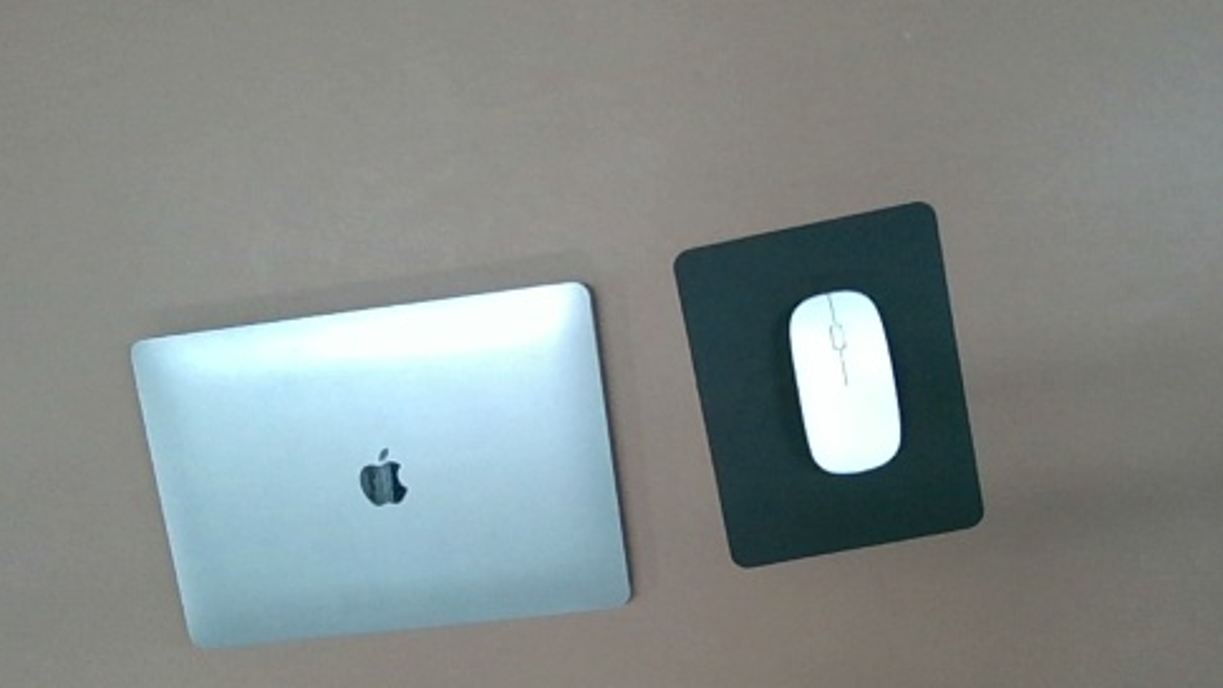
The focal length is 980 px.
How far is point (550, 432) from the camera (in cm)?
62.7
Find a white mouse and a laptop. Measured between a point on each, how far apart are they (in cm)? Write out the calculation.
White mouse: pixel (838, 336), depth ~ 59.0 cm
Laptop: pixel (379, 470), depth ~ 63.8 cm
Difference in the image plane ~ 30.2 cm
Depth difference = 63.8 - 59.0 = 4.8 cm
Straight-line distance = sqrt(difference in the image plane**2 + depth difference**2) = sqrt(30.2**2 + 4.8**2) = 30.6 cm
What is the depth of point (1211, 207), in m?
0.59
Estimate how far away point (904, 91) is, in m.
0.59
